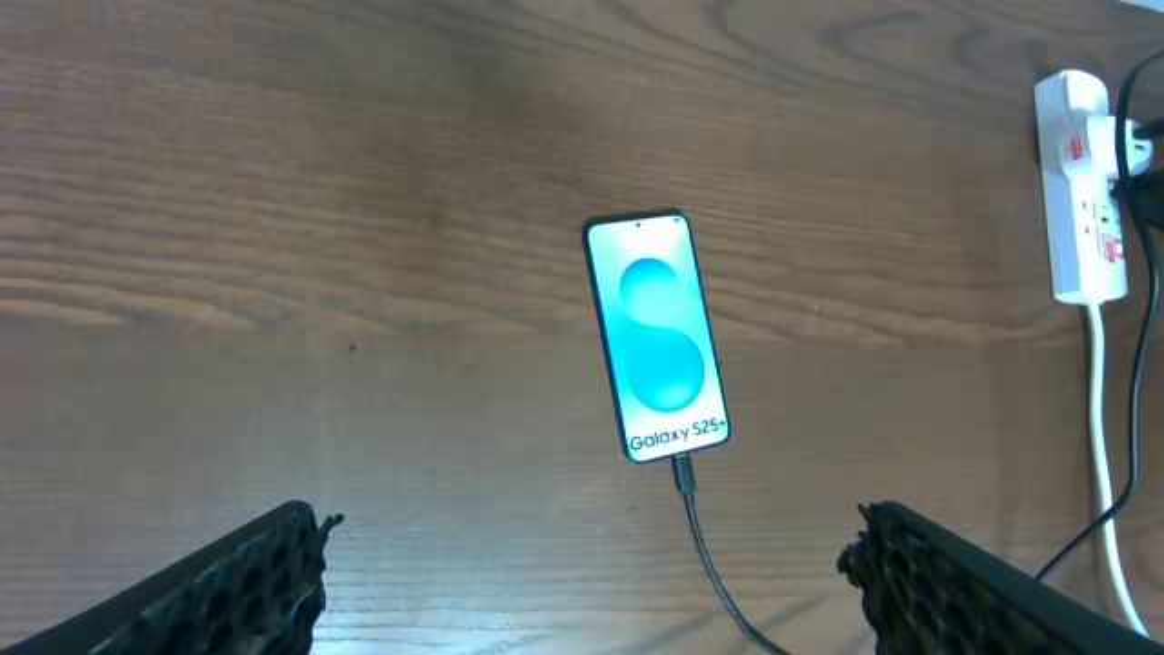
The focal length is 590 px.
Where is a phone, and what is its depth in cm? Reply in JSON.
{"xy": [641, 244], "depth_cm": 39.1}
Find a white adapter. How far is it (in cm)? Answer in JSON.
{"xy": [1077, 126], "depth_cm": 49.1}
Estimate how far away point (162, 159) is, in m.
0.321
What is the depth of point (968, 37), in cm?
51.8
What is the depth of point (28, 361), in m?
0.294
